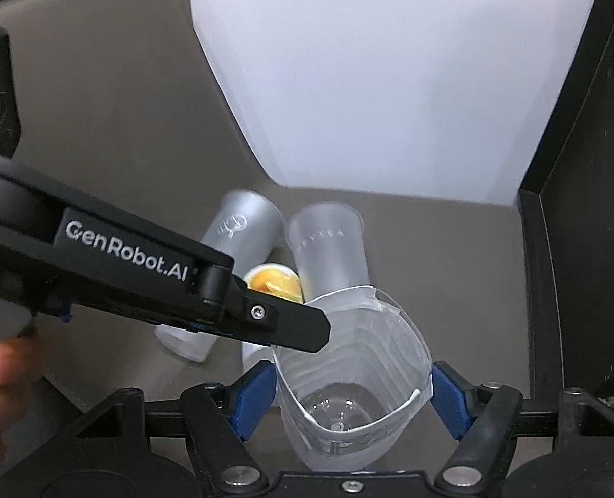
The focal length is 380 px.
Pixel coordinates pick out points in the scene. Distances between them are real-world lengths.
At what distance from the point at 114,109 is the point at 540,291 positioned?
18.85 inches

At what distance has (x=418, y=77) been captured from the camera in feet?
1.309

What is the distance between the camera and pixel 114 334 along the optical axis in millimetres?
338

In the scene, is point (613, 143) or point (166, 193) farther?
point (166, 193)

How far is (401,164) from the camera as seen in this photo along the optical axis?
1.575 ft

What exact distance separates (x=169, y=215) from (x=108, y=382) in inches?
8.82

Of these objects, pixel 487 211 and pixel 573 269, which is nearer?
pixel 573 269

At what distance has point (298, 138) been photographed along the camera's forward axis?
49.2 cm

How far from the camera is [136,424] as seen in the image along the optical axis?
72mm

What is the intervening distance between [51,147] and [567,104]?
543 millimetres

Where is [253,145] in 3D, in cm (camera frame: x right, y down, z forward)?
(-7.8, -14.8, 52.0)

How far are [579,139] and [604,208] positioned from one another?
0.109 meters

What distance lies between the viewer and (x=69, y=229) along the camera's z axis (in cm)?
7.1

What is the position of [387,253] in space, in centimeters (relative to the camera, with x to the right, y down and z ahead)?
(9.4, 0.5, 43.3)

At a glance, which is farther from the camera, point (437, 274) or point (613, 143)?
point (437, 274)

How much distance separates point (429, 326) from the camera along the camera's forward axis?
35.3 centimetres

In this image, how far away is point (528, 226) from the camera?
38.1cm

